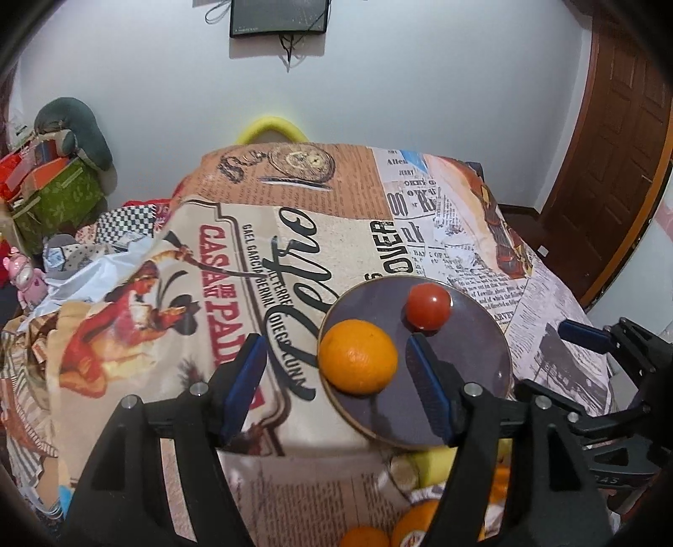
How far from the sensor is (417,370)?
95 millimetres

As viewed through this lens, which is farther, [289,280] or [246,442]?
[289,280]

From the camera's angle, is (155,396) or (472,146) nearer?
(155,396)

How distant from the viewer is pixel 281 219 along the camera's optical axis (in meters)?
0.365

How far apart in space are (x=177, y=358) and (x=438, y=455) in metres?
0.234

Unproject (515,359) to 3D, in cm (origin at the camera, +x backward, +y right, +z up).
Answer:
(-23.1, 20.4, -10.1)

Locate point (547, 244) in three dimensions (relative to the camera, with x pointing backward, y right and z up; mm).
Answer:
(-1487, 1611, 204)

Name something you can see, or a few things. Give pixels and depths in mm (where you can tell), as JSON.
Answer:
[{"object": "red tomato", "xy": [428, 305], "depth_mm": 233}, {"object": "dark purple plate", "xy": [475, 337], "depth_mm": 243}, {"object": "orange", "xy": [358, 357], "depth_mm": 178}, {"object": "wooden door", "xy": [623, 139]}]

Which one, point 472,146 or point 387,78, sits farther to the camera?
point 472,146

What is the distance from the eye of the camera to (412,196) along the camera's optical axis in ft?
1.479

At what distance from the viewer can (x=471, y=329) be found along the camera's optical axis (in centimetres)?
25.0

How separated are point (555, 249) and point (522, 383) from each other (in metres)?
2.063

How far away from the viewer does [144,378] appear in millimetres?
166

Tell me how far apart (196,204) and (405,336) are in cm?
32.5

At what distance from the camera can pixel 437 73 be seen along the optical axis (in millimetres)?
935

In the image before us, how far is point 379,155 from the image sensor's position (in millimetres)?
509

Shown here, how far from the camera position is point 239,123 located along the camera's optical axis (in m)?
0.983

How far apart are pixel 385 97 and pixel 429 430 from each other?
1.295m
